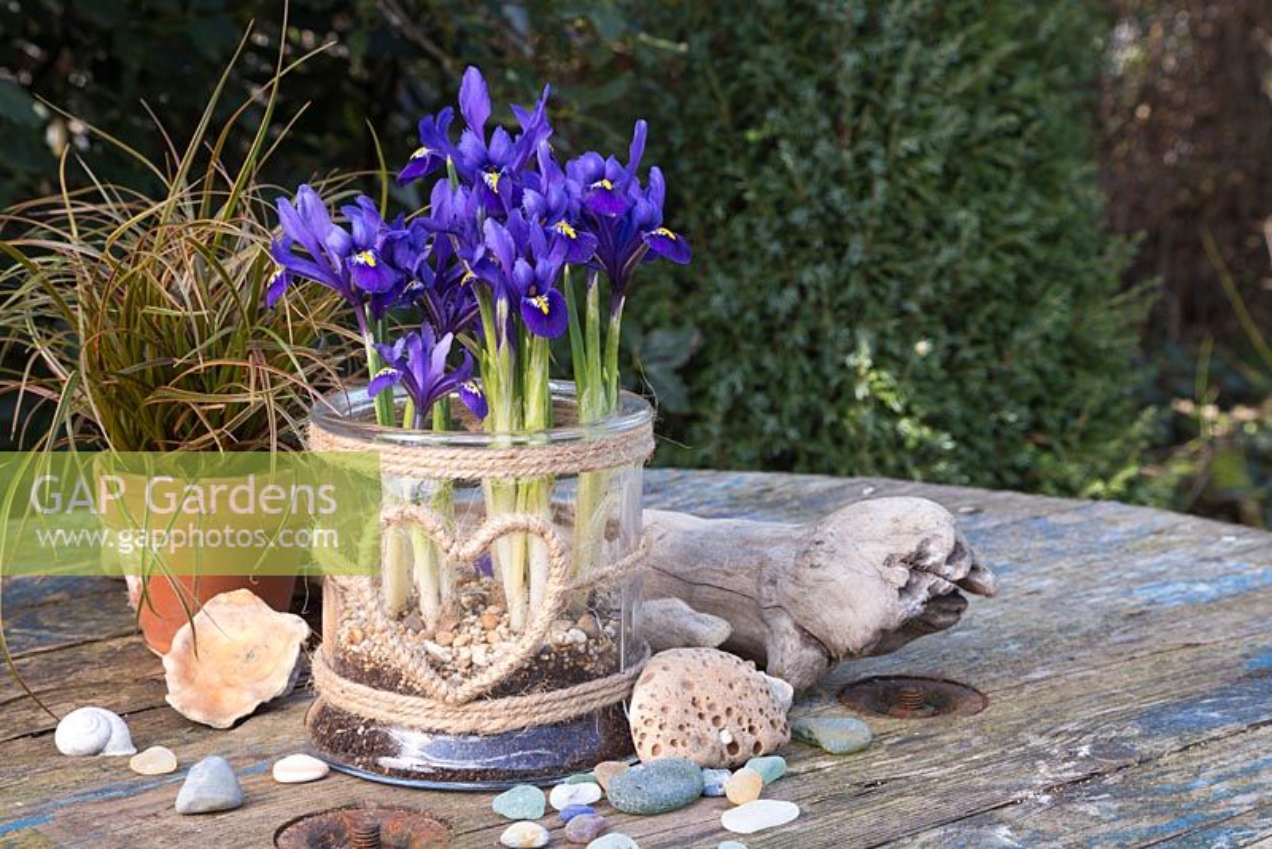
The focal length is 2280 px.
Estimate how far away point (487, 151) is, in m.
1.03
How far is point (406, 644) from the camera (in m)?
1.05
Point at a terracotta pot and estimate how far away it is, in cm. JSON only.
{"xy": [191, 565], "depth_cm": 118.5}
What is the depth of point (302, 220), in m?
1.03
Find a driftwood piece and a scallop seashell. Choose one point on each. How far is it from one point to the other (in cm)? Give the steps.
Driftwood piece: at (819, 581), depth ≈ 116.0 cm
Scallop seashell: at (232, 659), depth ≈ 115.4 cm
Difference across the image ≈ 30.0 cm
Depth difference = 116.0 - 115.4 = 0.6 cm
Straight-line distance = sqrt(difference across the image^2 + depth difference^2) = sqrt(30.0^2 + 0.6^2) = 30.0 cm
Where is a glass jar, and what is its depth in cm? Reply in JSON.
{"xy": [484, 597], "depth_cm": 106.1}
